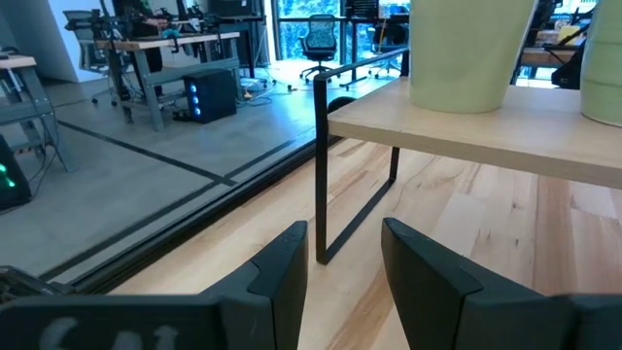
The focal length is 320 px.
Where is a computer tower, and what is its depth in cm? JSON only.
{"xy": [210, 86], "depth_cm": 318.0}
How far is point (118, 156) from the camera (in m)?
2.651
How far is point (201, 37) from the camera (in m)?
3.144
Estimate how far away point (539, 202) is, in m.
0.396
